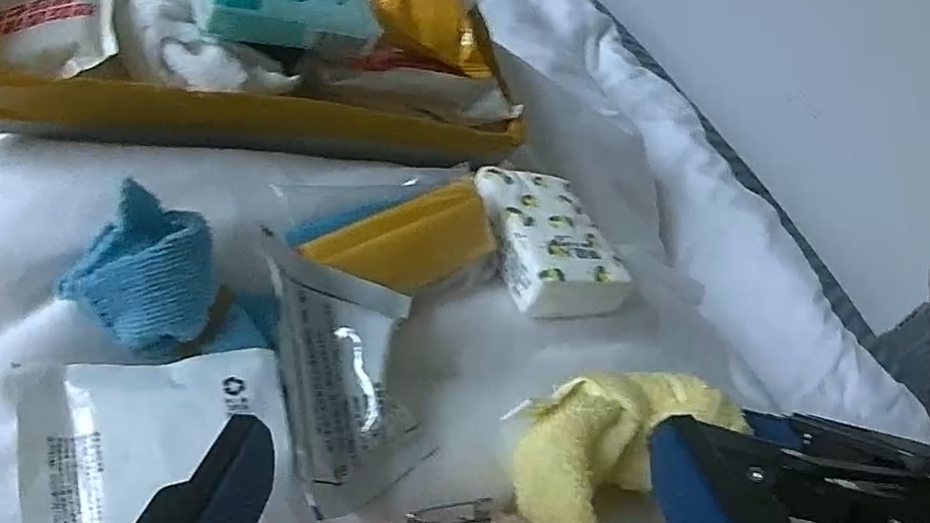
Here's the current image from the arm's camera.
Would the blue cloth at (149, 275) mostly fit inside a crop of the image's right half? no
If the image were rotated a full 360 degrees, which side would the white pouch be on, right or left? left
If a box is put right beside the white pouch on its right-hand side in the picture, is it horizontally closer to the foil sachet at (338, 375) than the white pouch is? yes
Dragging both straight at the camera, does the white pouch reach it after the lemon-print tissue pack at (554, 243)? no
Which half of a non-mirrored copy of this photo contains the part of the yellow cardboard box at (209, 116), left or right? left
